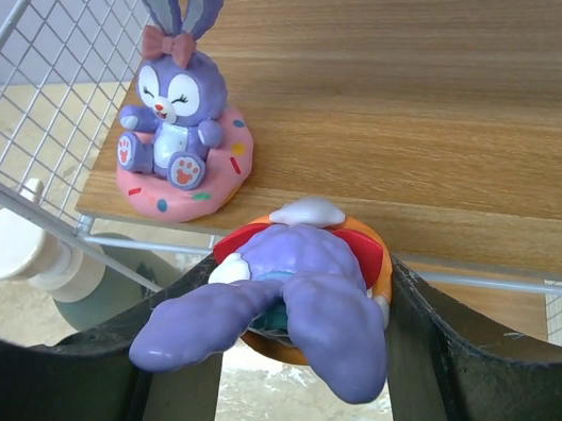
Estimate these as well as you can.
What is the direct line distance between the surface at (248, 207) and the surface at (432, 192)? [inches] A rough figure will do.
3 inches
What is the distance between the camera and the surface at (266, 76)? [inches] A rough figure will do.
8 inches
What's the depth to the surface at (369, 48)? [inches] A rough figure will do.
8 inches
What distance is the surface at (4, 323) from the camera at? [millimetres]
468 millimetres
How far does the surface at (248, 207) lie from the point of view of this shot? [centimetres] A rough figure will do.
18 centimetres
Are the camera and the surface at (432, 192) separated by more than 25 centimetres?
no
